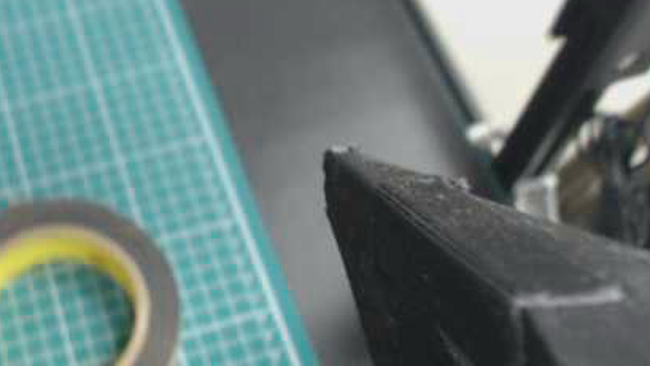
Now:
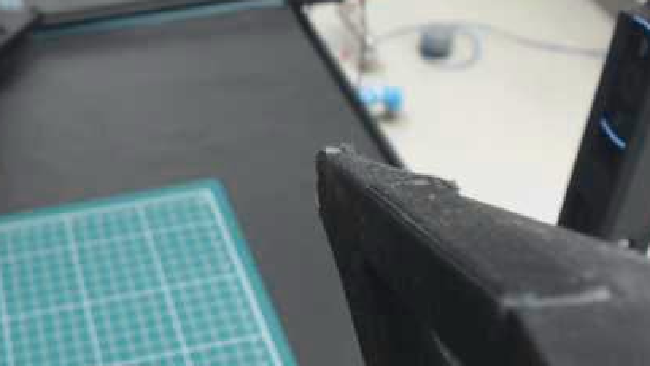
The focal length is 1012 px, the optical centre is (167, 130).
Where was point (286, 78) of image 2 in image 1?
out of view
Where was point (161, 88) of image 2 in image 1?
out of view
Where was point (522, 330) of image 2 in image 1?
on the gripper
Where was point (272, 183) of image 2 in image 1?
out of view
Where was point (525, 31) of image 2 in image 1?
out of view
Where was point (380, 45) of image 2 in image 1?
out of view
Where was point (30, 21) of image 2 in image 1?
out of view
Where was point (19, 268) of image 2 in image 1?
out of view
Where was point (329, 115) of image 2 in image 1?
out of view
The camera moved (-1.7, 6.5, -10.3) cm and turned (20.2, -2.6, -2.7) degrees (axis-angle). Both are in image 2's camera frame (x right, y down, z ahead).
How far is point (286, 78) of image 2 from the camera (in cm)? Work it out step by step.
Match in image 1: out of view, so can't triangulate
Estimated depth ≈ 79.7 cm
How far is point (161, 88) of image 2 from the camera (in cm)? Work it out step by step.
Match in image 1: out of view, so can't triangulate
Estimated depth ≈ 78.8 cm
